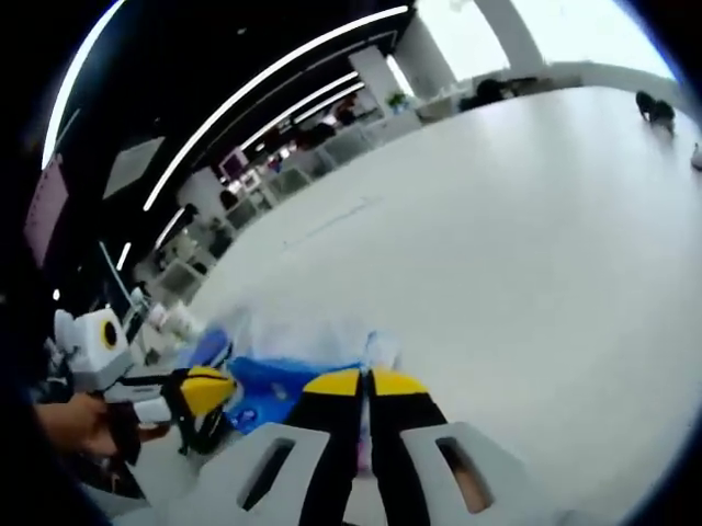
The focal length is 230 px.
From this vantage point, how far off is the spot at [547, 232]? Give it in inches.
I'd say 6.3 in.

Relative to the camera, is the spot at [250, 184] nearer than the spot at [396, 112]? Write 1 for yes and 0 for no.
0

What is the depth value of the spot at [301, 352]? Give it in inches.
8.4 in or so.

